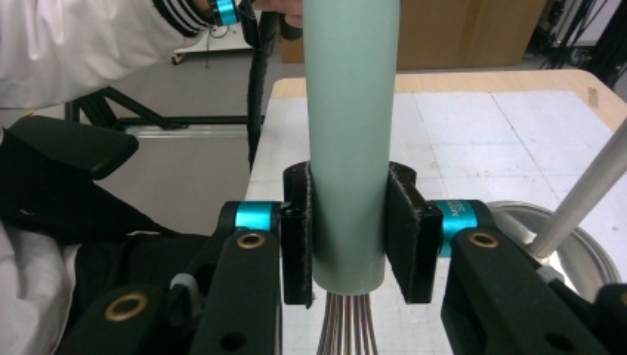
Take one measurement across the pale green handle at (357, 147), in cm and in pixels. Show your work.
Actual size ≈ 2.1 cm
Edge pixels: (311, 147), (388, 147)
Apparent size = 388 - 311 = 77 px
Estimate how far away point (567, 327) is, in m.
0.047
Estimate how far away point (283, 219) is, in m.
0.076
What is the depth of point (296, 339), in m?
0.282
